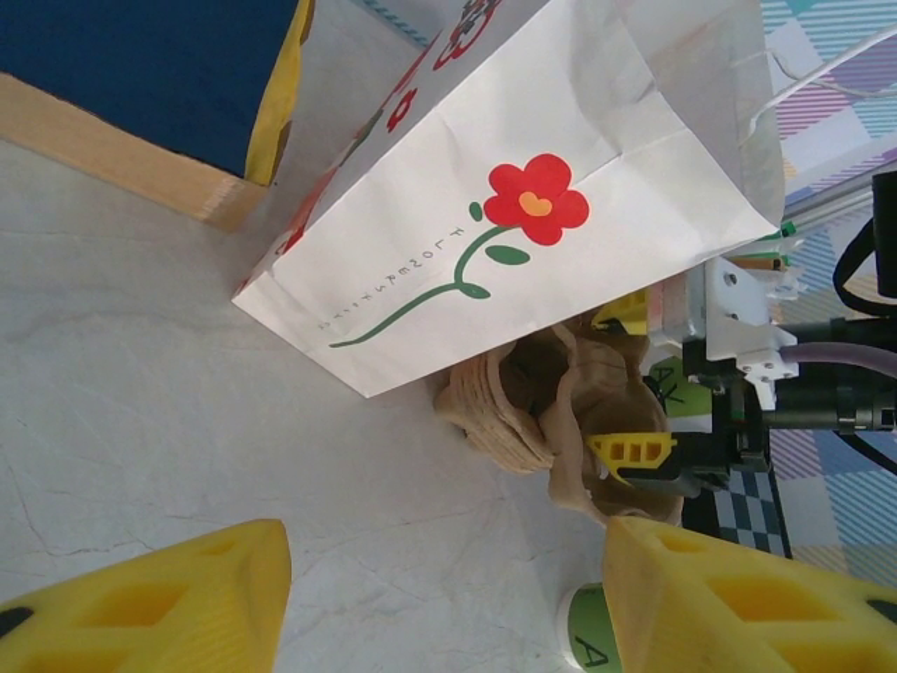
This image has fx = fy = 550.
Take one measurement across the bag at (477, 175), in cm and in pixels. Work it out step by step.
Actual span ≈ 28.8 cm
Edge pixels: (257, 266), (764, 59)
Span in pixels = √((764 − 257)² + (266 − 59)²) = 548 px
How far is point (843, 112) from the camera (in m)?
0.670
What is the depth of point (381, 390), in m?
0.365
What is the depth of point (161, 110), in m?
0.299
